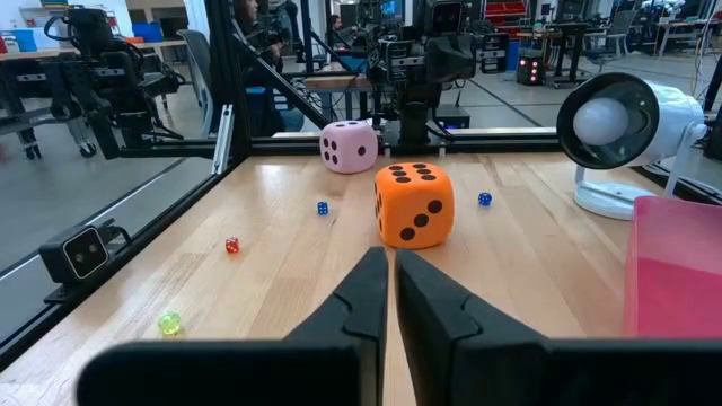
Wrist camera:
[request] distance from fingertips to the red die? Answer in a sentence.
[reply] Distance from the claw tips to the red die is estimated at 36.6cm.
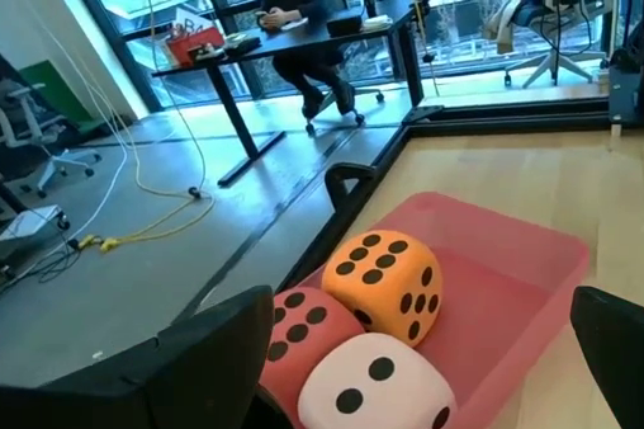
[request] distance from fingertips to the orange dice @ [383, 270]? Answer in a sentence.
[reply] Distance from the claw tips to the orange dice @ [383, 270] is estimated at 21.7cm.
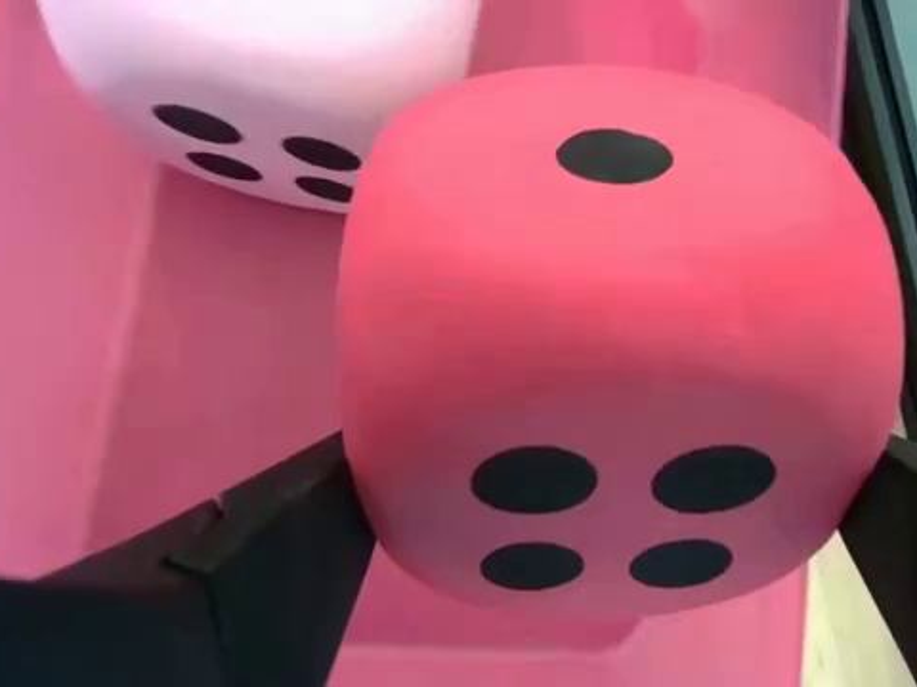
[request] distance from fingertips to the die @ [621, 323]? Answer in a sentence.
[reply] Distance from the claw tips to the die @ [621, 323] is estimated at 4.3cm.
